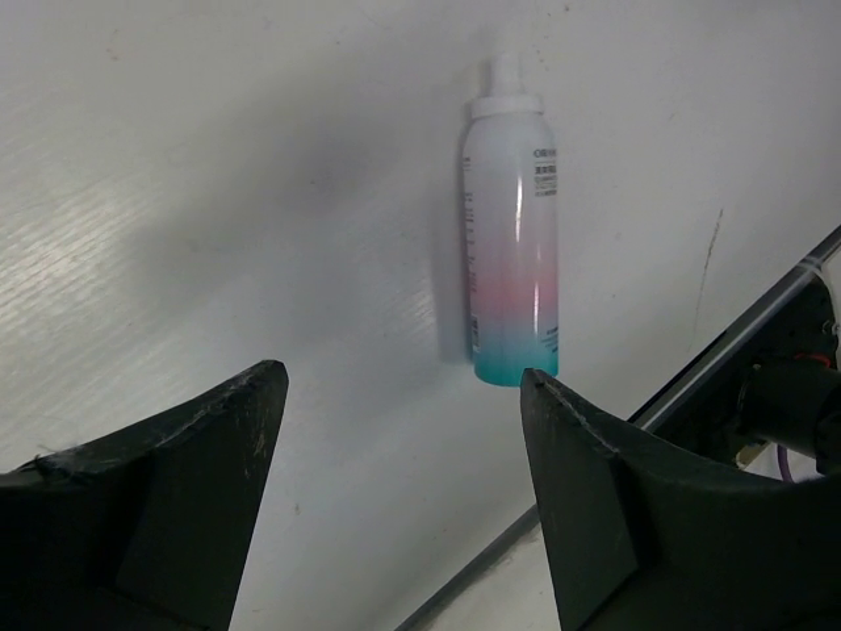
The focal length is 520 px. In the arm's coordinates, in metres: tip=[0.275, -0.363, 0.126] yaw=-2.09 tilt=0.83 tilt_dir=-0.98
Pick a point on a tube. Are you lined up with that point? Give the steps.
Tube: pixel (513, 250)
Going straight down, the gripper lands at: (309, 321)
Gap right in the picture: about 0.085 m
Gap up in the picture: about 0.034 m
Picture right, in the arm's axes = (cos(yaw), sin(yaw)) = (cos(-2.09), sin(-2.09)) = (-0.496, -0.868)
Picture up, in the arm's axes = (-sin(yaw), cos(yaw)) = (0.868, -0.496)
Move = gap right * picture right + gap up * picture up = 0.085 * (-0.496, -0.868) + 0.034 * (0.868, -0.496) = (-0.013, -0.091) m
Target = tip + move = (0.275, -0.363) + (-0.013, -0.091) = (0.262, -0.454) m
Distance to move = sqrt((-0.013)^2 + (-0.091)^2) = 0.092 m
Lined up (within 0.02 m)? 0.092 >= 0.02, so no
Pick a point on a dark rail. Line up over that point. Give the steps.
Dark rail: pixel (736, 342)
Going straight down, the gripper lands at: (309, 321)
Gap right in the picture: about 0.315 m
Gap up in the picture: about -0.037 m
Picture right, in the arm's axes = (cos(yaw), sin(yaw)) = (cos(-2.09), sin(-2.09)) = (-0.496, -0.868)
Picture up, in the arm's axes = (-sin(yaw), cos(yaw)) = (0.868, -0.496)
Move = gap right * picture right + gap up * picture up = 0.315 * (-0.496, -0.868) + (-0.037) * (0.868, -0.496) = (-0.188, -0.255) m
Target = tip + move = (0.275, -0.363) + (-0.188, -0.255) = (0.087, -0.618) m
Distance to move = sqrt((-0.188)^2 + (-0.255)^2) = 0.317 m
Lined up before moving (within 0.02 m)? 0.317 >= 0.02, so no
